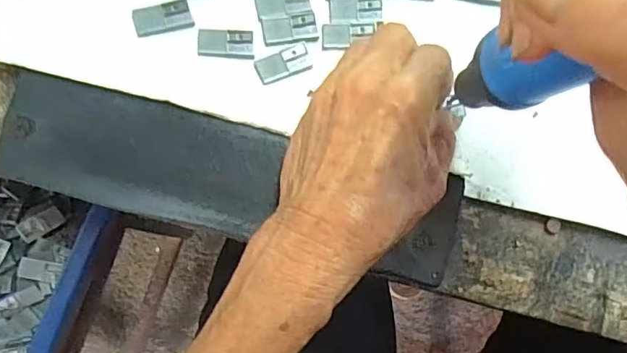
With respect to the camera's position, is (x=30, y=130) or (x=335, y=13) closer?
(x=30, y=130)

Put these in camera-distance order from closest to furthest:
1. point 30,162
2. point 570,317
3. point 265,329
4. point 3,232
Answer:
point 265,329 < point 30,162 < point 570,317 < point 3,232

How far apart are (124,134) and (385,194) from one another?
12.2cm

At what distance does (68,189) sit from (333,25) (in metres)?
0.149

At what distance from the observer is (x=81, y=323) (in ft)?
1.336

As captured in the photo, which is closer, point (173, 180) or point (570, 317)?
point (173, 180)

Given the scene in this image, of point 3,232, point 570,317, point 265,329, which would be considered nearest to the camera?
point 265,329

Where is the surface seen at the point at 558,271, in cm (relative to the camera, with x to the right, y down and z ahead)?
(13.2, 5.1, 26.9)

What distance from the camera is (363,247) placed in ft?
0.661

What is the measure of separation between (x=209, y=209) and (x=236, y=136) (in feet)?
0.119

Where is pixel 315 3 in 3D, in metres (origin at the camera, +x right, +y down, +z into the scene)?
(0.002, -0.087, 0.272)

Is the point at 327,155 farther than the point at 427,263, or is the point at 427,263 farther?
the point at 427,263

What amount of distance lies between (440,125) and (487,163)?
0.146ft

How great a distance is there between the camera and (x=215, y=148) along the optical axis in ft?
0.803

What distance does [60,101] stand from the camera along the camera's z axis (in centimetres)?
23.8

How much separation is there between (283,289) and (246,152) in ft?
0.241

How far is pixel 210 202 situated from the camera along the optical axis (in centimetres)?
24.1

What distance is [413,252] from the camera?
24.8 cm

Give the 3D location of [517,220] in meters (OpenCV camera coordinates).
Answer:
(0.109, 0.024, 0.270)

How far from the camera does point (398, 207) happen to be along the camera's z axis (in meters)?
0.206

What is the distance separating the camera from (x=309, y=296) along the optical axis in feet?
0.651

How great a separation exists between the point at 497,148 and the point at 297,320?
147 mm

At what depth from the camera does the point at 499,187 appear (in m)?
0.266
